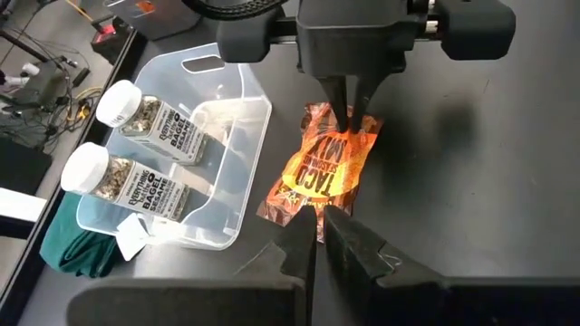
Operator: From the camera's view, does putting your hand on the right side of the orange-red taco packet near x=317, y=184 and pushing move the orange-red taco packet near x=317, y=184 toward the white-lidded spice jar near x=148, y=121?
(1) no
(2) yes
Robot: 2
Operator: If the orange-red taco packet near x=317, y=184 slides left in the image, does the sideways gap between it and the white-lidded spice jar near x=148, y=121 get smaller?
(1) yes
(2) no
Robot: 1
